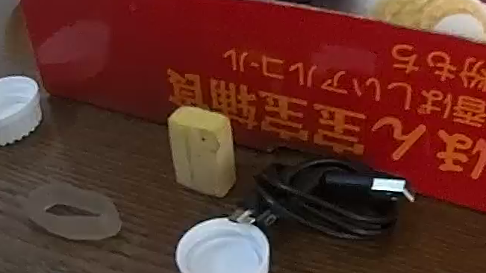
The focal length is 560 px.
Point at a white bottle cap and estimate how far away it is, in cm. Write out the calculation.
Pixel: (222, 256)
Edges: (176, 265), (269, 256)
Size in pixels = √((269 − 176)² + (265 − 256)²) = 93 px
True size ≈ 3.0 cm
Distance = focal length × true size ÷ size in pixels = 560 × 3.0 ÷ 93 = 18.1 cm
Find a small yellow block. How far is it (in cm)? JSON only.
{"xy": [200, 149], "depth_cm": 20.4}
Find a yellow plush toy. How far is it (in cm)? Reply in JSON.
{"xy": [457, 18], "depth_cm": 19.0}
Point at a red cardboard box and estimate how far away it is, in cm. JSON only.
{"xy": [405, 125], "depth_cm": 19.0}
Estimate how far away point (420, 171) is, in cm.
20.0
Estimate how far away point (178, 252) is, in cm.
18.0
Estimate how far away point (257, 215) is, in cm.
19.2
